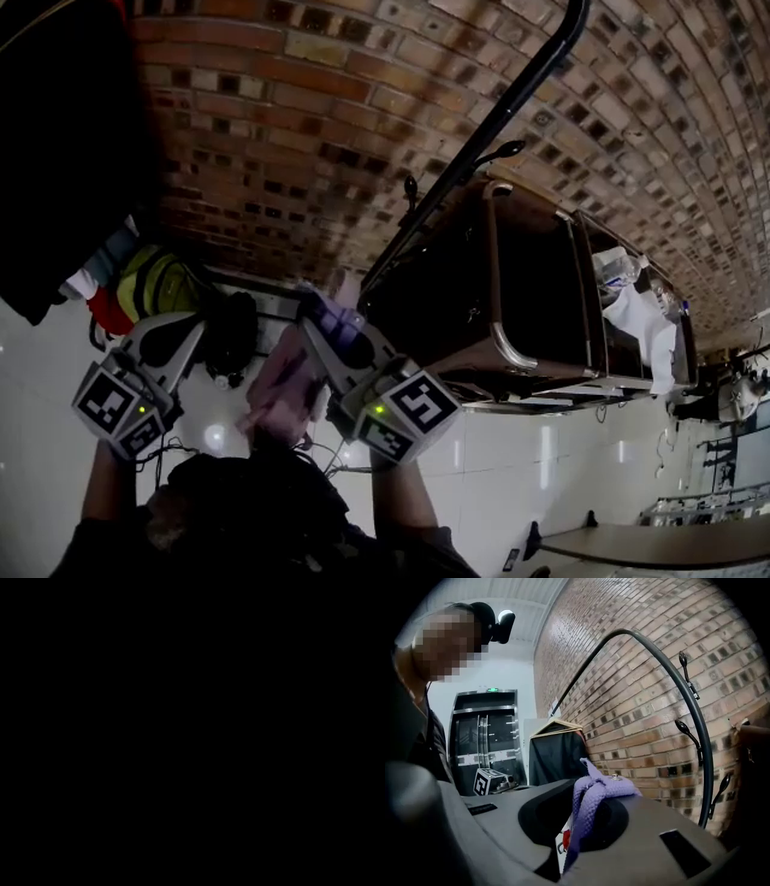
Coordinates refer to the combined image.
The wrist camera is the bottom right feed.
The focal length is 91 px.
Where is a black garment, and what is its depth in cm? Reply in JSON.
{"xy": [553, 754], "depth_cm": 68.8}
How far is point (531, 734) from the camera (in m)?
1.409
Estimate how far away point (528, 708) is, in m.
2.405
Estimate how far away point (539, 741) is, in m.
0.722
